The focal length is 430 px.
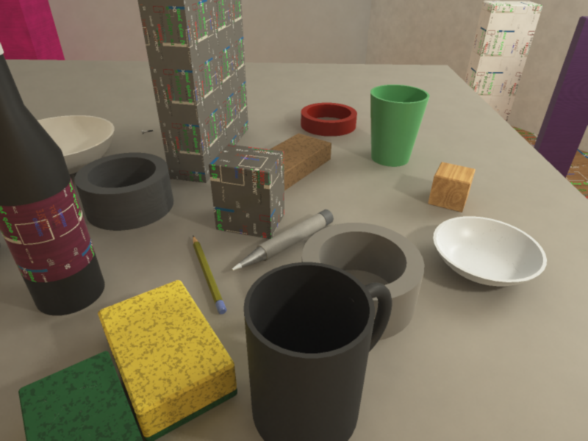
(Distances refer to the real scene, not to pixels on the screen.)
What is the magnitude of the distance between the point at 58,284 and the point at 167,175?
18.6cm

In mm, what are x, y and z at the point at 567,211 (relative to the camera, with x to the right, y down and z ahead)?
(336, -11, 525)

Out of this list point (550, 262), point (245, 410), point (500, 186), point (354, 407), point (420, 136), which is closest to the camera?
point (354, 407)

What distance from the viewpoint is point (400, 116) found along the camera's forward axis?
566 millimetres

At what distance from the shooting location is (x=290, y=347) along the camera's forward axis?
0.324m

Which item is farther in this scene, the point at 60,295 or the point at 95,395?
the point at 60,295

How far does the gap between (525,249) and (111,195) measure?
43.5cm

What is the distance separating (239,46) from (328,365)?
21.15 inches

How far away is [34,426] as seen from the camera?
0.842ft

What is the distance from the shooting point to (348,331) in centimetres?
29.4

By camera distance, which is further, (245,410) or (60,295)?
(60,295)

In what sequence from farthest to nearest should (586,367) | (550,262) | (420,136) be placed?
1. (420,136)
2. (550,262)
3. (586,367)

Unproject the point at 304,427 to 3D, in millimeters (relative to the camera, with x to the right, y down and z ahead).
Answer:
(6, 124, 256)

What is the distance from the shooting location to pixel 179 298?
0.347 m

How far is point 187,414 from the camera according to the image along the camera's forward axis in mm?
292

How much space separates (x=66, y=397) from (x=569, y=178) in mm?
2665

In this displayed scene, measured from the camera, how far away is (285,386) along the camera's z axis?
237 mm

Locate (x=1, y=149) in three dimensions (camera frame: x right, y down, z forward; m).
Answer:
(-0.202, -0.049, 0.295)

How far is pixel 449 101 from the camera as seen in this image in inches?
33.58

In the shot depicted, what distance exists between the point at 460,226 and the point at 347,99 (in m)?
0.473

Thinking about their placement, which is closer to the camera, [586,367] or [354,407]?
[354,407]

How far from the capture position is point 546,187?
0.572 meters

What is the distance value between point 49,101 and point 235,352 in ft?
2.402
